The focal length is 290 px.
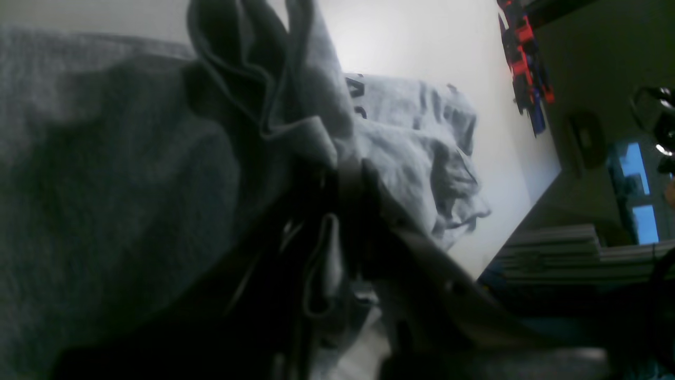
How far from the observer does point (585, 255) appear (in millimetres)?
627

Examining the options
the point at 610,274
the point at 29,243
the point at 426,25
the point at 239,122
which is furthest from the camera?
the point at 610,274

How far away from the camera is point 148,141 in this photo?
0.371 ft

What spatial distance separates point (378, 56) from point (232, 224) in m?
0.23

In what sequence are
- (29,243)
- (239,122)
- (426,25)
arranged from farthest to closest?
(426,25)
(239,122)
(29,243)

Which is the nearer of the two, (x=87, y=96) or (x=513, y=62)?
(x=87, y=96)

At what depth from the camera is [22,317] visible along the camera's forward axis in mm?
89

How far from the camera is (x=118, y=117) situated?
112 mm

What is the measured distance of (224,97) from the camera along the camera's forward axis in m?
0.13

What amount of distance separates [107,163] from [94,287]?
4.4 centimetres

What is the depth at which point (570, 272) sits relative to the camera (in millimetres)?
647

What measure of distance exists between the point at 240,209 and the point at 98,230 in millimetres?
50

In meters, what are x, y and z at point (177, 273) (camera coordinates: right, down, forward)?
(-0.065, 0.032, 0.112)

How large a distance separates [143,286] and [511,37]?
30.54 inches

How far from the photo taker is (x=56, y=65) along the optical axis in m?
0.10

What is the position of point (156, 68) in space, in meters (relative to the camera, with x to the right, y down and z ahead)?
(-0.082, -0.055, 0.125)

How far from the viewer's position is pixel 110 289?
0.10 metres

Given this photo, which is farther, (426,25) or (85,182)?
(426,25)

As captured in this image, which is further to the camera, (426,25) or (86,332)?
(426,25)

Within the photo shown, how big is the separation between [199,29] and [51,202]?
0.09 m

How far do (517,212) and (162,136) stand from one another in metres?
0.53

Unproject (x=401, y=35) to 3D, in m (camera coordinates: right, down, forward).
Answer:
(0.065, -0.176, 0.319)

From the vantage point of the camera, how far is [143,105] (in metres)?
0.12
